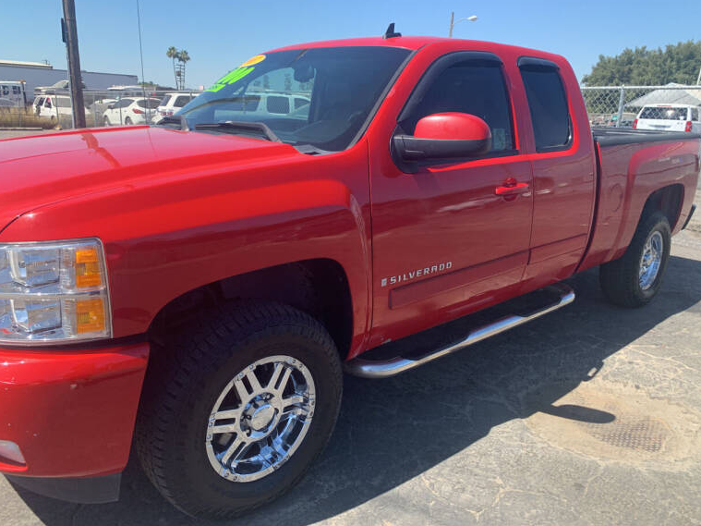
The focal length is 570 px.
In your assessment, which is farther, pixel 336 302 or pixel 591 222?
pixel 591 222

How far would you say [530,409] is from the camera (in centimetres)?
310

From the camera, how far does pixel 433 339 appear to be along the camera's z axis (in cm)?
383

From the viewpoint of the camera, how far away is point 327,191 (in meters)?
2.17

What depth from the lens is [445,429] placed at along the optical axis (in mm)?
2884

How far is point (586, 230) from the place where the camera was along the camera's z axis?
3.60 m

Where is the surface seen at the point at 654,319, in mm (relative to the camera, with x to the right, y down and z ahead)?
(2392, 443, 4480)

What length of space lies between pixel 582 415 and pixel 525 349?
824mm

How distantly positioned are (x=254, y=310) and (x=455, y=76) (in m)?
1.62

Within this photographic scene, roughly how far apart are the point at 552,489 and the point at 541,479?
0.07 metres

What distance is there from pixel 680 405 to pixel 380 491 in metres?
1.92

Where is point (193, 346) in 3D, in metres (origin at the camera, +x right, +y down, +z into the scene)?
(-0.53, 0.28, 1.94)

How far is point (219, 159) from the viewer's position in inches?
83.2

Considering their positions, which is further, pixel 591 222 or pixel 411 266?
pixel 591 222

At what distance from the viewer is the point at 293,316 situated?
2155 mm

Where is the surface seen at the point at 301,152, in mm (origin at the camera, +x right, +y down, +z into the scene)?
(-197, -443, 2285)

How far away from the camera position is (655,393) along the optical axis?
3.34 meters

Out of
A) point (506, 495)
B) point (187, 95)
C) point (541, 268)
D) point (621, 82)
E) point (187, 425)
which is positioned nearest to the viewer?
point (187, 425)

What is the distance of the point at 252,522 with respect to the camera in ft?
7.31

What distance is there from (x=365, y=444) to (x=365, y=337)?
57 centimetres

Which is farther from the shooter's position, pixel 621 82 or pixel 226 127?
pixel 621 82

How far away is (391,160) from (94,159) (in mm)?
1159

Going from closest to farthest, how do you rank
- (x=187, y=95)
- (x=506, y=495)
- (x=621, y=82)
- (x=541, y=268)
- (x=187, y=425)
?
1. (x=187, y=425)
2. (x=506, y=495)
3. (x=541, y=268)
4. (x=187, y=95)
5. (x=621, y=82)
